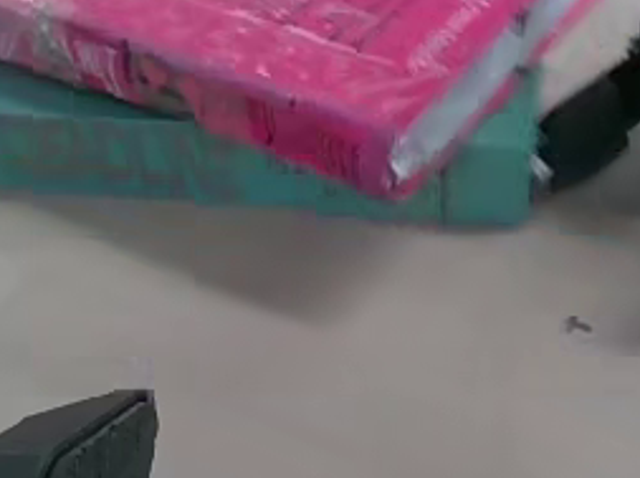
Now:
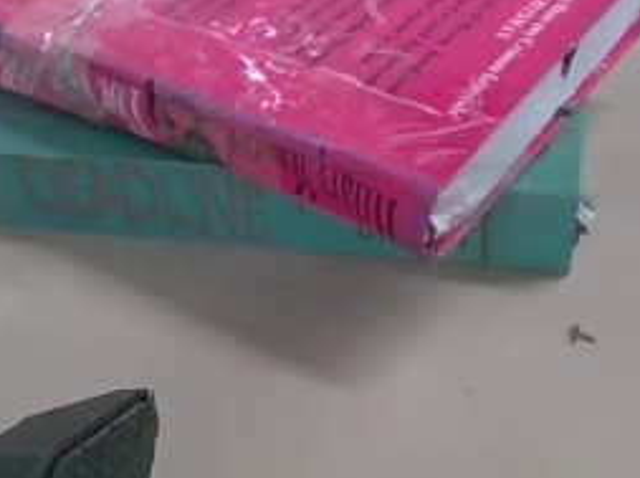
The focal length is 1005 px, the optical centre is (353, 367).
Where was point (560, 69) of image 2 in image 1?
[515, 29]
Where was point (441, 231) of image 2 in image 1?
[402, 177]
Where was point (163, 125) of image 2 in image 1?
[137, 83]
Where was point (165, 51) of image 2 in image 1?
[140, 13]
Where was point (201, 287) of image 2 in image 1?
[172, 242]
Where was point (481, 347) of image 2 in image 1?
[439, 297]
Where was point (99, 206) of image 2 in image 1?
[78, 166]
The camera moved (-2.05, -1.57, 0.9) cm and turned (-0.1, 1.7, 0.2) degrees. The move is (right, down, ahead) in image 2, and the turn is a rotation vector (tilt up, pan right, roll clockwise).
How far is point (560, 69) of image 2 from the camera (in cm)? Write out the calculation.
Same point in image 1: (515, 29)
Lens distortion: small
Corrected for the turn = (515, 29) rotated by (0.1, -1.7, -0.2) degrees = (483, 28)
Disparity in x = 483 - 560 = -77 px
Pixels from centre = 483 - 353 = 130 px
Depth = (focal length * move right - pixels from centre * move ahead) / disparity = (1005 * (-2.05) - 130 * 0.9) / (-77) = (-2060.25 - 117) / (-77) = -2177.25 / (-77) = 28.3 cm
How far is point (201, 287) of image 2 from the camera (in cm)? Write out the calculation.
Same point in image 1: (172, 242)
Lens distortion: small
Corrected for the turn = (172, 242) rotated by (0.1, -1.7, -0.2) degrees = (141, 240)
Disparity in x = 141 - 201 = -60 px
Pixels from centre = 141 - 353 = -212 px
Depth = (focal length * move right - pixels from centre * move ahead) / disparity = (1005 * (-2.05) - (-212) * 0.9) / (-60) = (-2060.25 - (-190.8)) / (-60) = -1869.45 / (-60) = 31.2 cm
